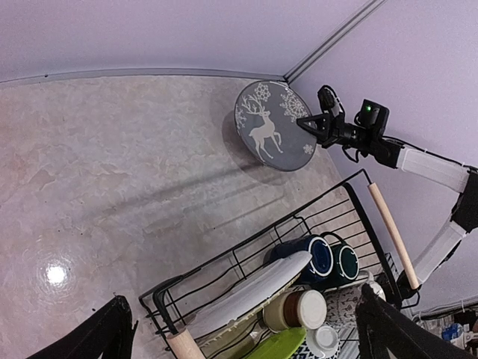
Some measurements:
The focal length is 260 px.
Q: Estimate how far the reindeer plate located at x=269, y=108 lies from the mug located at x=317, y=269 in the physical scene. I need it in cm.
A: 35.8
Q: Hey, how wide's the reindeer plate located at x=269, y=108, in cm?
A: 21.1
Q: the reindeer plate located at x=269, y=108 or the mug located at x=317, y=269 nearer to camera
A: mug
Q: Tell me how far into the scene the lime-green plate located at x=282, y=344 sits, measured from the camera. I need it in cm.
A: 33.6
